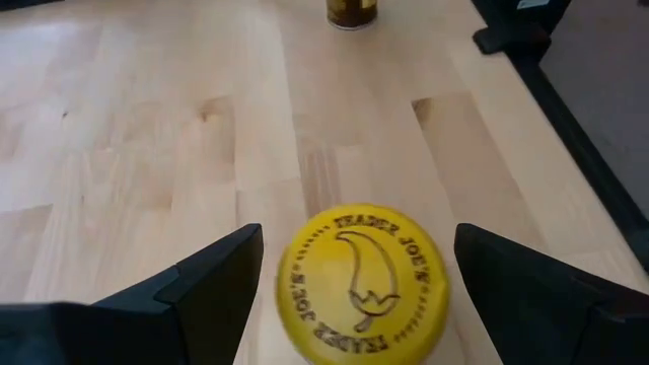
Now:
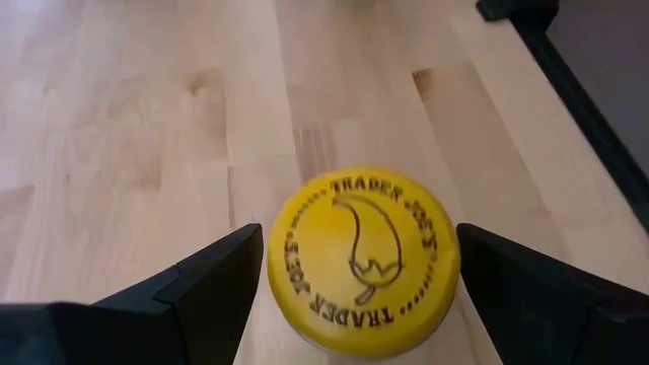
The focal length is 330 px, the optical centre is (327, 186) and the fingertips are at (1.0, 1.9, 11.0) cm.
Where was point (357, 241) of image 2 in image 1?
[357, 274]
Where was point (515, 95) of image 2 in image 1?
[511, 126]
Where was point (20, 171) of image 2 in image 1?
[38, 192]
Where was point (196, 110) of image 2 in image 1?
[206, 135]
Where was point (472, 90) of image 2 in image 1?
[469, 120]
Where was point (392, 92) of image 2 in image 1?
[393, 121]
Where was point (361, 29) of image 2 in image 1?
[364, 60]
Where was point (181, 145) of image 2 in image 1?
[191, 169]
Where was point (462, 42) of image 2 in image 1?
[460, 73]
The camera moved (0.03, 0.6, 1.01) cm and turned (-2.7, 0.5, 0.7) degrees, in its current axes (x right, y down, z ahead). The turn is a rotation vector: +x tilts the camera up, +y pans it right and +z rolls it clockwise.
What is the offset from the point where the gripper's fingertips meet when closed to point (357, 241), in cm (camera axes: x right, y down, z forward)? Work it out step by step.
Same point in image 1: (357, 274)
Lens distortion: small
Without the rotation = (357, 274) rotated by (2.7, -0.5, -0.7) degrees = (355, 257)
Parallax in y = 257 − 241 = 16 px
Pixels from centre = 257 − 186 = 71 px
Depth = (focal length × move down − pixels from centre × move ahead) / parallax = (330 × 0.6 − 71 × 1.01) / 16 = (198 − 71.71) / 16 = 126.29 / 16 = 7.9 cm
Right of the camera = (x − centre x) × depth / focal length = (357 − 327) × 7.9 / 330 = 0.7 cm
Down from the camera = (y − centre y) × depth / focal length = (241 − 186) × 7.9 / 330 = 1.3 cm
From the fingertips = (right, down, depth) − fingertips = (0.7, 1.3, 7.9) − (1.0, 1.9, 11.0) = (-0.3, -0.6, -3.1) cm
Between the fingers? maybe
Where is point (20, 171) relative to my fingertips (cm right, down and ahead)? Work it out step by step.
Same point in image 1: (38, 192)
Lens distortion: small
Without the rotation = (38, 192) rotated by (2.7, -0.5, -0.7) degrees = (33, 180)
Parallax in x = 33 − 20 = 13 px
Pixels from centre = 33 − 327 = -294 px
Depth = (focal length × move right − pixels from centre × move ahead) / parallax = (330 × 0.03 − (-294) × 1.01) / 13 = (9.9 − (-296.94)) / 13 = 306.84 / 13 = 23.6 cm
Right of the camera ≈ -22.2 cm
Down from the camera ≈ -1.0 cm
From the fingertips = (right, down, depth) − fingertips = (-22.2, -1.0, 23.6) − (1.0, 1.9, 11.0) = (-23.2, -2.9, 12.6) cm
Between the fingers? no
